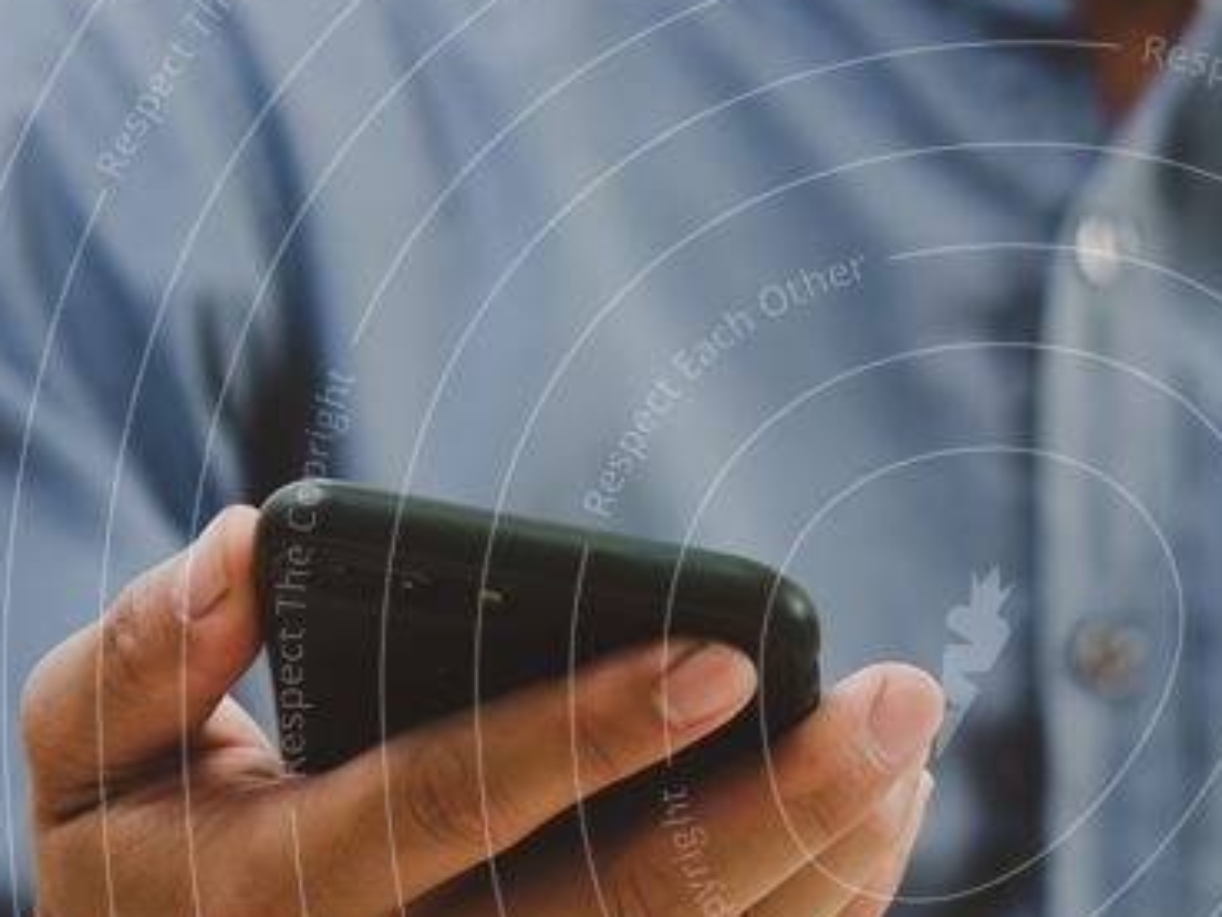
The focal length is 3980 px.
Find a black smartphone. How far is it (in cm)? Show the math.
Position in the image: (513, 626)
Opposite edges: (260, 539), (772, 745)
Size in pixels = √((772 - 260)² + (745 - 539)²) = 552 px
Real size ≈ 7.3 cm
Distance = focal length × real size / size in pixels = 3980 × 7.3 / 552 = 52.6 cm
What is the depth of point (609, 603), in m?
0.517
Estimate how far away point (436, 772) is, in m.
0.549
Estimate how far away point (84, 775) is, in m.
0.584
